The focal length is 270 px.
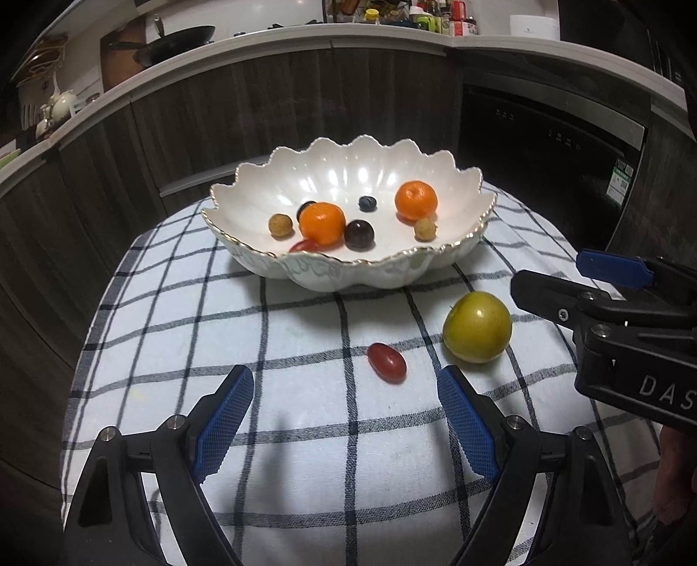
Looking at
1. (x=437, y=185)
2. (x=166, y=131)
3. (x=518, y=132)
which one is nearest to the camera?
(x=437, y=185)

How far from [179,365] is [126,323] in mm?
98

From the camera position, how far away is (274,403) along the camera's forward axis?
156 mm

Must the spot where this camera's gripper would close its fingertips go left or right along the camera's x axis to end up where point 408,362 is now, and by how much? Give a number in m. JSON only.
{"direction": "right", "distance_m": 0.043}

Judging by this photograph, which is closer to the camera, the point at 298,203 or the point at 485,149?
the point at 298,203

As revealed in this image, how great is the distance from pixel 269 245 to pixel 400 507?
0.25 metres

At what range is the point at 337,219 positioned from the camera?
23.8 centimetres

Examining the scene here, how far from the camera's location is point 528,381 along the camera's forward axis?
0.485ft

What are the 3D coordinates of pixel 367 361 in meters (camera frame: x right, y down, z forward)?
(0.016, 0.043, 0.175)

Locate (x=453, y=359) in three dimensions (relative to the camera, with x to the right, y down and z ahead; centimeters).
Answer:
(7.5, 4.3, 17.0)

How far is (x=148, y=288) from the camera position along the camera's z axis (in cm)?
23.6

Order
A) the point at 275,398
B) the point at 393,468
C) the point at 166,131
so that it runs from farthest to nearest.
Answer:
the point at 166,131 → the point at 275,398 → the point at 393,468

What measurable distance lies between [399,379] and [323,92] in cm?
74.6

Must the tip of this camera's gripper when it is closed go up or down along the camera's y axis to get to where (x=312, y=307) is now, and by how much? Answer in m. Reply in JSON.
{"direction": "up", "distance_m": 0.026}

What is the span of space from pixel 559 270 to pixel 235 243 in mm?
290

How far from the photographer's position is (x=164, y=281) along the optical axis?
242 mm

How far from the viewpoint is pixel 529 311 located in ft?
0.32

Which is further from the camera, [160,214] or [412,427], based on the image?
[160,214]

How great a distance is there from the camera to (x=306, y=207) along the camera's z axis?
0.24 meters

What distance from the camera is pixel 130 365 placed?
6.71 inches

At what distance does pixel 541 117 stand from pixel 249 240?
64.4 cm

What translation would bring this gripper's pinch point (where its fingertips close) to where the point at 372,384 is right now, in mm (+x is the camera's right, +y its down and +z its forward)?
(18, 21, 32)

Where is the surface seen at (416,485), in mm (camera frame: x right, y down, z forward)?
(39, 102, 115)

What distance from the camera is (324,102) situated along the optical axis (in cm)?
60.0

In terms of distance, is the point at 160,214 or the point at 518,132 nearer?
the point at 518,132

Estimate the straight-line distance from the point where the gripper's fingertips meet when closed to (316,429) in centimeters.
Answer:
4.8
